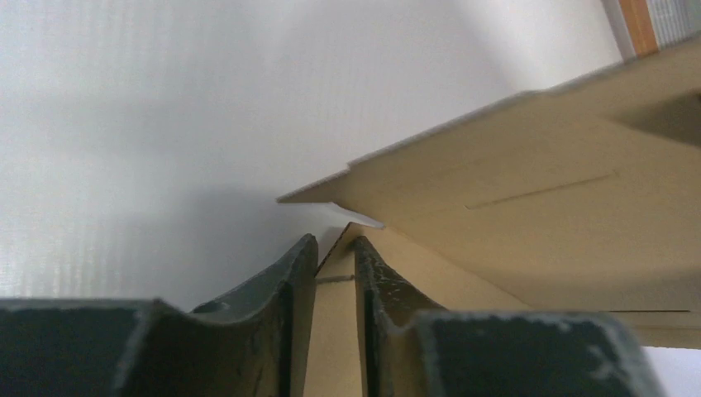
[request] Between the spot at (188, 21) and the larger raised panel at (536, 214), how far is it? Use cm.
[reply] The distance is about 14 cm.
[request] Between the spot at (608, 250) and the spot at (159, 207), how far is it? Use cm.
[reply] The distance is about 17 cm.
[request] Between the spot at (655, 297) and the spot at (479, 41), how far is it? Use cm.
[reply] The distance is about 16 cm.
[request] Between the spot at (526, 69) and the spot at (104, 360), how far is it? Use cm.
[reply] The distance is about 27 cm.
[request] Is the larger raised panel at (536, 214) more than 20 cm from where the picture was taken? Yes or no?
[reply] no
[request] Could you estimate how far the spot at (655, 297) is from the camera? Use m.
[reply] It's roughly 0.17 m from the lens.
